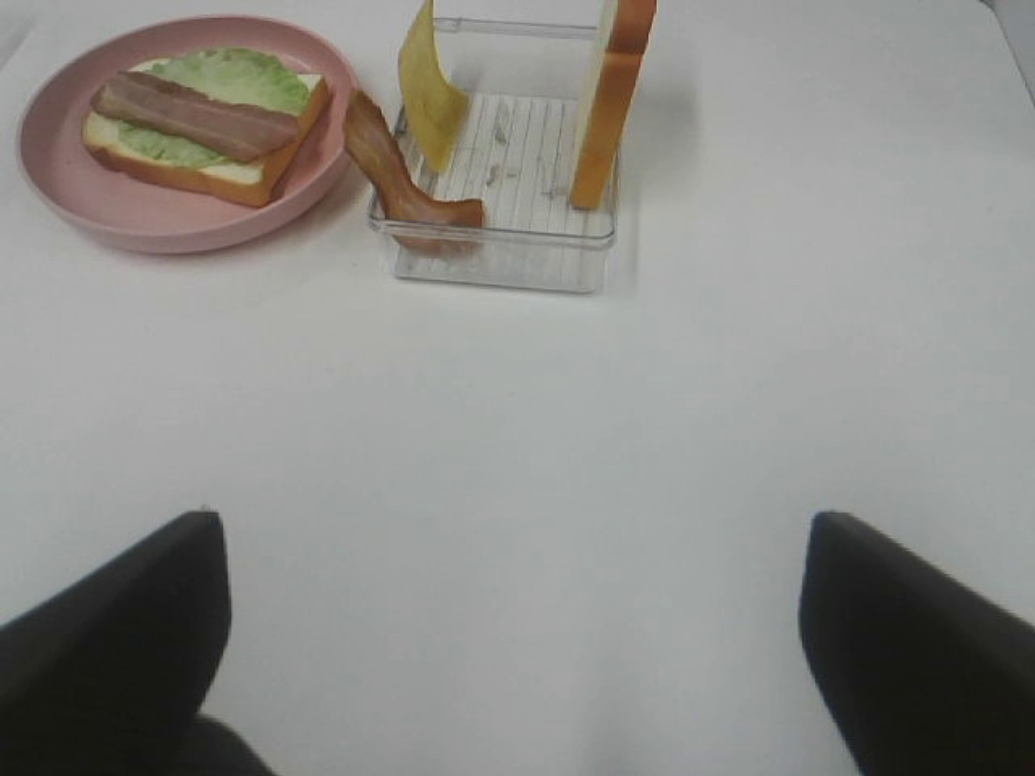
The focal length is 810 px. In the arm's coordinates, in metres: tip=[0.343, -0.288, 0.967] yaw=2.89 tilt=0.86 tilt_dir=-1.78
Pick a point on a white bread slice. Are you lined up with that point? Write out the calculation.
White bread slice: pixel (599, 144)
Spot straight below the gripper: (529, 715)
Offset right in the picture ~ 0.042 m
Offset up in the picture ~ 0.287 m
Picture right, in the arm's axes = (cos(yaw), sin(yaw)) = (cos(2.89), sin(2.89)) = (-0.969, 0.249)
Picture up, in the arm's axes = (-sin(yaw), cos(yaw)) = (-0.249, -0.969)
Move = offset right * picture right + offset up * picture up = 0.042 * (-0.969, 0.249) + 0.287 * (-0.249, -0.969) = (-0.112, -0.268) m
New position = tip + move = (0.343, -0.288) + (-0.112, -0.268) = (0.231, -0.556) m
Distance to move = sqrt((-0.112)**2 + (-0.268)**2) = 0.290 m
Lined up (within 0.02 m)? 0.290 >= 0.02, so no
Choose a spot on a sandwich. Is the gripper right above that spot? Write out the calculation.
Sandwich: pixel (214, 122)
Spot straight below the gripper: (529, 715)
Offset right in the picture ~ -0.182 m
Offset up in the picture ~ 0.324 m
Picture right, in the arm's axes = (cos(yaw), sin(yaw)) = (cos(2.89), sin(2.89)) = (-0.969, 0.249)
Picture up, in the arm's axes = (-sin(yaw), cos(yaw)) = (-0.249, -0.969)
Move = offset right * picture right + offset up * picture up = -0.182 * (-0.969, 0.249) + 0.324 * (-0.249, -0.969) = (0.096, -0.359) m
New position = tip + move = (0.343, -0.288) + (0.096, -0.359) = (0.439, -0.647) m
Distance to move = sqrt(0.096**2 + (-0.359)**2) = 0.372 m
Lined up (within 0.02 m)? 0.372 >= 0.02, so no
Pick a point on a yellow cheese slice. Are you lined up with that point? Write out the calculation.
Yellow cheese slice: pixel (437, 105)
Spot straight below the gripper: (529, 715)
Offset right in the picture ~ -0.053 m
Offset up in the picture ~ 0.352 m
Picture right, in the arm's axes = (cos(yaw), sin(yaw)) = (cos(2.89), sin(2.89)) = (-0.969, 0.249)
Picture up, in the arm's axes = (-sin(yaw), cos(yaw)) = (-0.249, -0.969)
Move = offset right * picture right + offset up * picture up = -0.053 * (-0.969, 0.249) + 0.352 * (-0.249, -0.969) = (-0.036, -0.354) m
New position = tip + move = (0.343, -0.288) + (-0.036, -0.354) = (0.307, -0.642) m
Distance to move = sqrt((-0.036)**2 + (-0.354)**2) = 0.356 m
Lined up (within 0.02 m)? 0.356 >= 0.02, so no
